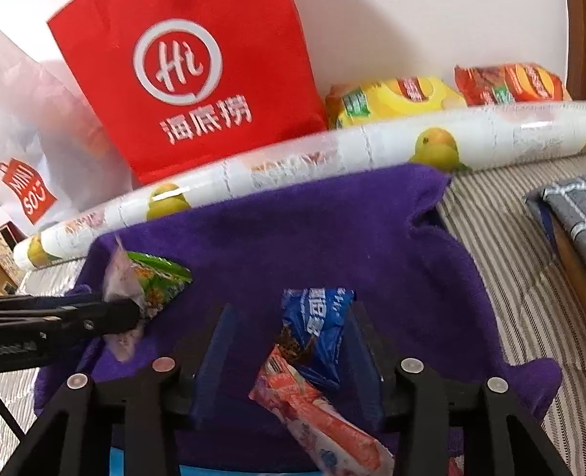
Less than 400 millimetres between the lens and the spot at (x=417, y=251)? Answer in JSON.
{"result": true}
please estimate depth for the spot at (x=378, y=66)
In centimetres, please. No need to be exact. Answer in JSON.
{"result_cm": 34}
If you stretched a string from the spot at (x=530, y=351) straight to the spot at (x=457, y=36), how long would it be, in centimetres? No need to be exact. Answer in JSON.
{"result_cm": 39}
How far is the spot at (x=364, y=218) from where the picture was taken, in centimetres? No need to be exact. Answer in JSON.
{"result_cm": 23}
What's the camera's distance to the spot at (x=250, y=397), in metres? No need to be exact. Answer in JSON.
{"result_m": 0.17}
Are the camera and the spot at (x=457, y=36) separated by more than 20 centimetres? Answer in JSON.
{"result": true}
